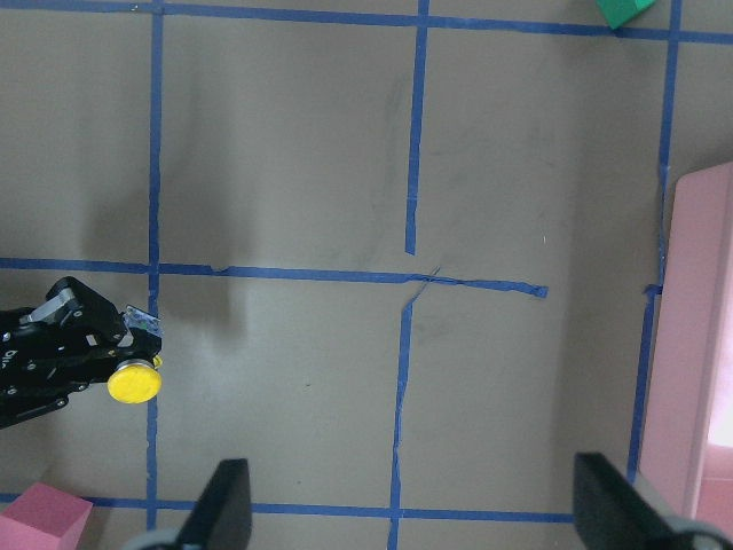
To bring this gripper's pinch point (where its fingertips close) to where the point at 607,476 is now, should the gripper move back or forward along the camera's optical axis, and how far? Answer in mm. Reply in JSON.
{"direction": "back", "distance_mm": 31}

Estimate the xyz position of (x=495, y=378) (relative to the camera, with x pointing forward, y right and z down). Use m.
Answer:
(0.520, 0.124, 0.100)

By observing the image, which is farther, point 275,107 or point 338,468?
point 338,468

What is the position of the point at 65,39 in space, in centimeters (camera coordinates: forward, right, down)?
(48.5, -27.7, -21.8)

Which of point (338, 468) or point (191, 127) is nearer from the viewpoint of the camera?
point (191, 127)

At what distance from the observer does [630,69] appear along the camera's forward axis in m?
0.49

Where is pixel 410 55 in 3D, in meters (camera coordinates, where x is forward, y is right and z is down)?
(0.490, 0.039, -0.204)

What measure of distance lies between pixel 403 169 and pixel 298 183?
0.10 m

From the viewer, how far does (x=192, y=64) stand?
489 millimetres

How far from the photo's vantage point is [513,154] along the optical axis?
50.0 cm

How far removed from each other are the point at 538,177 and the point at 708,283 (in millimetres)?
169

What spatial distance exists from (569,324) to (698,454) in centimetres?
14.9

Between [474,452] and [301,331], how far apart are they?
20.8 centimetres

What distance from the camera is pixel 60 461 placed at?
52.2 cm

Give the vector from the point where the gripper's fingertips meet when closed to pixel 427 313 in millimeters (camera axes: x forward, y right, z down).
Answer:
(353, 45, -22)

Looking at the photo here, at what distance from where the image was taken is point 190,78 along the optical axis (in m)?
0.49

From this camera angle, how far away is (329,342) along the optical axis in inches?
20.25

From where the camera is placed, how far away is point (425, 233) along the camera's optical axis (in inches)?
19.92

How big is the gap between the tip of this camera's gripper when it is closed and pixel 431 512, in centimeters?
41.5

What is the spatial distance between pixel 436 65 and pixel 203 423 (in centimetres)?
40.7

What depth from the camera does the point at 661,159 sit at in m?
0.50

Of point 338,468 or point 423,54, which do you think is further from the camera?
point 338,468

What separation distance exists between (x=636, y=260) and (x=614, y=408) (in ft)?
0.48

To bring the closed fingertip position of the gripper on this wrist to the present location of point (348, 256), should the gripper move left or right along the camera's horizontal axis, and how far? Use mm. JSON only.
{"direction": "left", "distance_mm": 31}

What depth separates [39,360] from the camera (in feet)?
1.18
